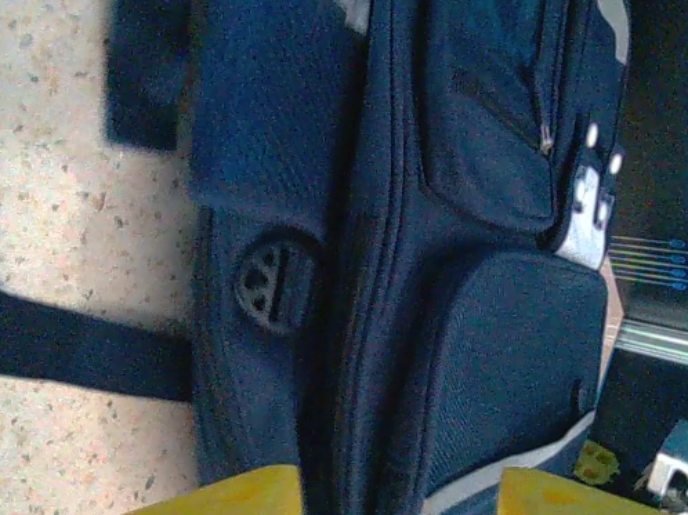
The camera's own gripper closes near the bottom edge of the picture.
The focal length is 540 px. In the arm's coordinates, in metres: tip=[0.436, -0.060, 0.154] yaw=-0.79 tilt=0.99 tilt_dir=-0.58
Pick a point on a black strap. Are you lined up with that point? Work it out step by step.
Black strap: pixel (6, 334)
Going straight down, the gripper lands at: (35, 331)
Gap right in the image ≈ -0.008 m
Gap up in the image ≈ 0.001 m
Image right, in the arm's axes = (cos(yaw), sin(yaw)) = (cos(-0.79), sin(-0.79)) = (0.704, -0.710)
Image up, in the arm's axes = (-sin(yaw), cos(yaw)) = (0.710, 0.704)
Move = gap right * image right + gap up * image up = -0.008 * (0.704, -0.710) + 0.001 * (0.710, 0.704) = (-0.005, 0.006) m
New position = tip + move = (0.436, -0.060) + (-0.005, 0.006) = (0.431, -0.054) m
Distance to move = sqrt((-0.005)^2 + 0.006^2) = 0.008 m
Lined up (within 0.02 m)? 0.008 < 0.02, so yes
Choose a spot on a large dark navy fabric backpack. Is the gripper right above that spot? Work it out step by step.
Large dark navy fabric backpack: pixel (408, 152)
Going straight down, the gripper lands at: (35, 331)
Gap right in the image ≈ 0.101 m
Gap up in the image ≈ 0.053 m
Image right, in the arm's axes = (cos(yaw), sin(yaw)) = (cos(-0.79), sin(-0.79)) = (0.704, -0.710)
Image up, in the arm's axes = (-sin(yaw), cos(yaw)) = (0.710, 0.704)
Move = gap right * image right + gap up * image up = 0.101 * (0.704, -0.710) + 0.053 * (0.710, 0.704) = (0.109, -0.034) m
New position = tip + move = (0.436, -0.060) + (0.109, -0.034) = (0.545, -0.094) m
Distance to move = sqrt(0.109^2 + (-0.034)^2) = 0.114 m
Lined up (within 0.02 m)? 0.114 >= 0.02, so no
